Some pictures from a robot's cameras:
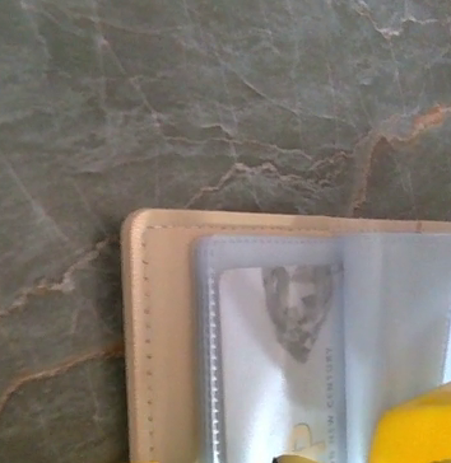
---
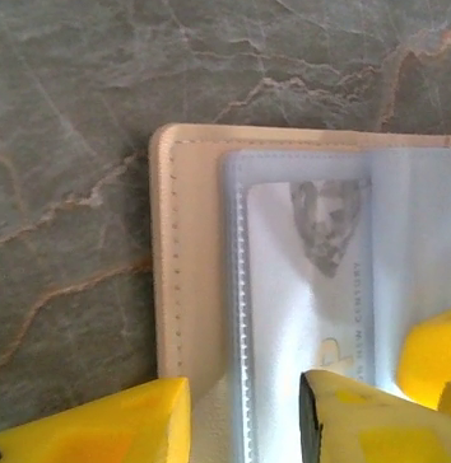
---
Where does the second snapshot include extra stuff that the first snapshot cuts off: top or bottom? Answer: Bottom
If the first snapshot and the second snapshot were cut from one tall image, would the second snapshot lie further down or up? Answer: Down
